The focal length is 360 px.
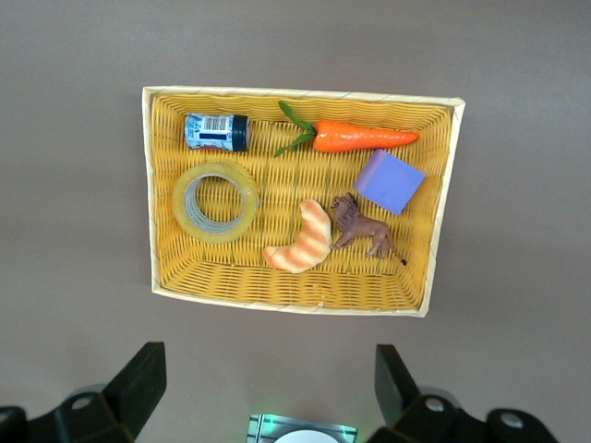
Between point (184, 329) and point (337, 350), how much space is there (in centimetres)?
25.4

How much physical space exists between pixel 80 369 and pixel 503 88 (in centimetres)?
79.3

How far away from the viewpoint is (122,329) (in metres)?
0.59

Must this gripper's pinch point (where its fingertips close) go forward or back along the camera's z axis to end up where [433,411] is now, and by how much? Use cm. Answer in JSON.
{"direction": "back", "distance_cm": 6.3}

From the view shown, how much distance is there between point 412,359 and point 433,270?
0.20 m

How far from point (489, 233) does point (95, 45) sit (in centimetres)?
61.5

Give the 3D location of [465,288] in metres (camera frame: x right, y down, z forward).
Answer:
(0.261, 0.102, 0.553)

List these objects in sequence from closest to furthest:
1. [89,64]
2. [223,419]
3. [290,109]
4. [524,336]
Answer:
[290,109] → [89,64] → [524,336] → [223,419]

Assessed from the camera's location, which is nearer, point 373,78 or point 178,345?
point 373,78

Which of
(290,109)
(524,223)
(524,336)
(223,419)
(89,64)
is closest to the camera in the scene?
(290,109)

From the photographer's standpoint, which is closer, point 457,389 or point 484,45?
point 484,45

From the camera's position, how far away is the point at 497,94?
48.0cm

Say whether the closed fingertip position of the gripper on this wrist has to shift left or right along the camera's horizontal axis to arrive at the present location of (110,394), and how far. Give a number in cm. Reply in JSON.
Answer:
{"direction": "left", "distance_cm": 4.9}

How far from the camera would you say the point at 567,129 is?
49.0 cm

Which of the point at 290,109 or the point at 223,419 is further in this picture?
the point at 223,419

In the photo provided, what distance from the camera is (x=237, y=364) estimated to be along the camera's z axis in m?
0.60

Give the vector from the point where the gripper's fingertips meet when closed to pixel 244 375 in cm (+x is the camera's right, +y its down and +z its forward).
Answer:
(-8.0, 20.0, 44.2)

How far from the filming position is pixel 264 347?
591 millimetres

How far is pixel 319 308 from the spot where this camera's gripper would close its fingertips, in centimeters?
34.3

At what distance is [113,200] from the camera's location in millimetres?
530

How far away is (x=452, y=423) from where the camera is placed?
0.320 feet

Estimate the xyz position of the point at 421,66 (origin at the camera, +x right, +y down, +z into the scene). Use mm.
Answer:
(165, -208, 473)

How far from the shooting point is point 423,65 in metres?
0.47

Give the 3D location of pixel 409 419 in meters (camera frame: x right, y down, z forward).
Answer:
(0.031, 0.054, 0.098)

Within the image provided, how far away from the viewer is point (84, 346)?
59.5cm

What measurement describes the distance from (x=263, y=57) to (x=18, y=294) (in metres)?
0.54

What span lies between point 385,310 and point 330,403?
9.30 inches
